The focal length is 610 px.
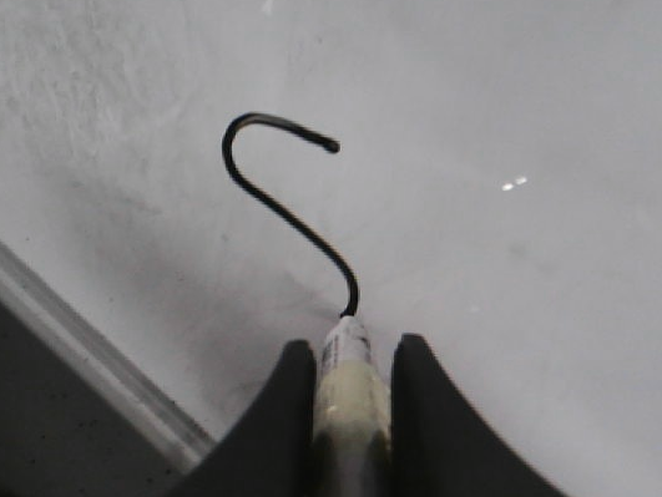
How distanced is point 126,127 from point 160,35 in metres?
0.035

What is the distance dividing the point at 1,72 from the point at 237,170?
0.107 meters

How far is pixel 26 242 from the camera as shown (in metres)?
0.249

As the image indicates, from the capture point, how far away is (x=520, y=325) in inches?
7.29

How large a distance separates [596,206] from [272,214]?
10.2 cm

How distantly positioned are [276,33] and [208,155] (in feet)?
0.157

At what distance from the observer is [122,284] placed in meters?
0.236

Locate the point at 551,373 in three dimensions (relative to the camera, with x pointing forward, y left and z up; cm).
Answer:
(18.4, -6.6, -3.7)

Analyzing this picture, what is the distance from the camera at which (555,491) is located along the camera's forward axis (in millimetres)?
67

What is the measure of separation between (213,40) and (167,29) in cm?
1.8

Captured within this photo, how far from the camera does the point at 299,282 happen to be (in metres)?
0.209

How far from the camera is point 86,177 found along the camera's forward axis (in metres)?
0.232

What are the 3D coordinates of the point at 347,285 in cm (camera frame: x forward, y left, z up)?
(20.3, -0.5, -1.2)

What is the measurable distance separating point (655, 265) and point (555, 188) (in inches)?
1.34

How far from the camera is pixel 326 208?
201 millimetres

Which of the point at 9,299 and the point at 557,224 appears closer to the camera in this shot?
the point at 557,224

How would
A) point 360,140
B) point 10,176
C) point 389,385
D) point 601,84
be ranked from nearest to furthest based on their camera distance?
point 389,385, point 601,84, point 360,140, point 10,176

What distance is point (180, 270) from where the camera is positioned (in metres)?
0.226

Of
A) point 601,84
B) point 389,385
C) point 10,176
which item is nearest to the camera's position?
point 389,385

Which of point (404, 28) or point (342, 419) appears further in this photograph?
point (404, 28)

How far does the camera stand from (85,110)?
22.7 centimetres

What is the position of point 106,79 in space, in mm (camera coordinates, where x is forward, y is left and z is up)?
(221, 81, 61)

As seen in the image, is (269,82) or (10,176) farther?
(10,176)
